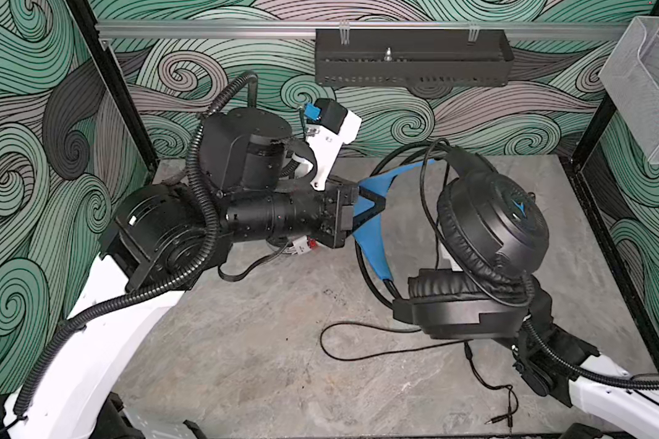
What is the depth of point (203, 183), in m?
0.384
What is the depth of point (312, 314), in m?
0.951
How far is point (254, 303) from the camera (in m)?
0.968
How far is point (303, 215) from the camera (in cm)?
44.4
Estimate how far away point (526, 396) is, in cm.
84.1
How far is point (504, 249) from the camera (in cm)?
34.6
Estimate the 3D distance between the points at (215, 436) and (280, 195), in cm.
58.4
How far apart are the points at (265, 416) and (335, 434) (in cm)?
13.3
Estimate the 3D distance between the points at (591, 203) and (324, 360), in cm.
84.6
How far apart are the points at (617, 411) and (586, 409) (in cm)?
4.2
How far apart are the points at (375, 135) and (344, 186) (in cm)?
81.5
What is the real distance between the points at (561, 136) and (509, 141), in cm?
14.0
